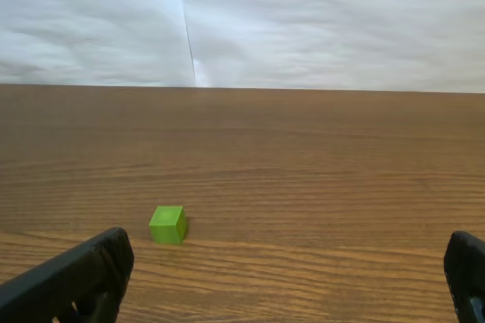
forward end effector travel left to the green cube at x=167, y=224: 16.0 cm.
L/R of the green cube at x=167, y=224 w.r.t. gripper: Left.
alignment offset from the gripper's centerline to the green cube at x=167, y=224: Left: 11.8 cm; down: 13.4 cm.
